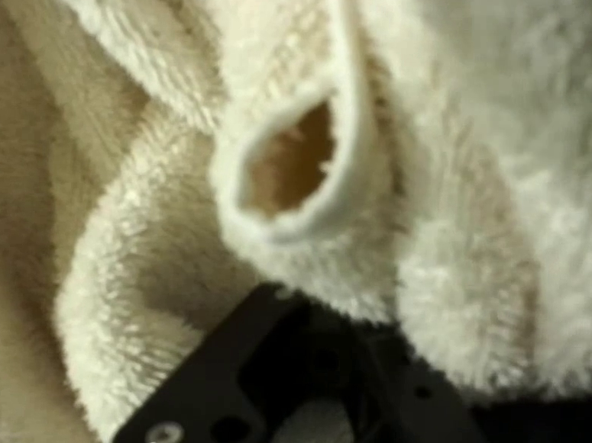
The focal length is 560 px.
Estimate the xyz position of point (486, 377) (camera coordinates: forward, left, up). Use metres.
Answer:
(0.086, -0.030, -0.024)

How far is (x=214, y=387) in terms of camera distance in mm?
96

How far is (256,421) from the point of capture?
90mm

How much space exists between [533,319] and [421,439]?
0.094 feet

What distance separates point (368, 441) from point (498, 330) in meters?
0.03

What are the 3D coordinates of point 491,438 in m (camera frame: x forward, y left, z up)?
(0.078, -0.028, -0.031)

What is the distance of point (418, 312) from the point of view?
92 mm

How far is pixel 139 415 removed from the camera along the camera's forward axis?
0.09 m

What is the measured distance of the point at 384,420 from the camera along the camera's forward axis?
88 mm

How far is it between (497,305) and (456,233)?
0.043 feet

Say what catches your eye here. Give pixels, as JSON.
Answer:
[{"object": "towel", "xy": [527, 172]}]

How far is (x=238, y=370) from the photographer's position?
0.10 m

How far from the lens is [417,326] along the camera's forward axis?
0.302 ft

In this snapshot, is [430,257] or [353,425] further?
[353,425]

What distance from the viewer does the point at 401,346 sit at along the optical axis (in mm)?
101

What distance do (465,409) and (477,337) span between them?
0.01 m
